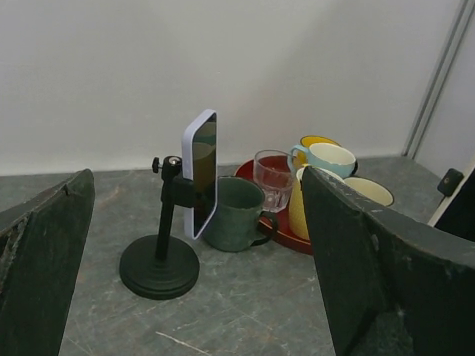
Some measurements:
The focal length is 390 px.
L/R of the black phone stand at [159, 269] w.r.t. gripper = Left.
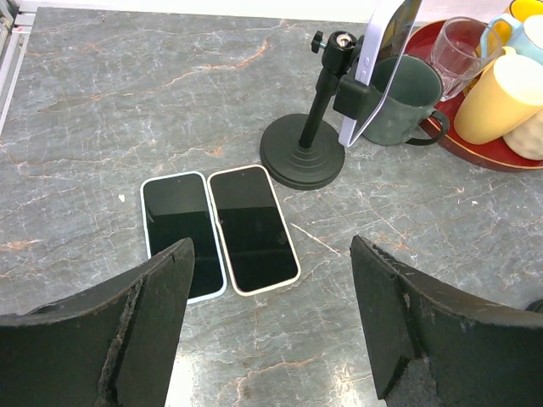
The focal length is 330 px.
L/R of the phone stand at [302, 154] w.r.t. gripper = Right.
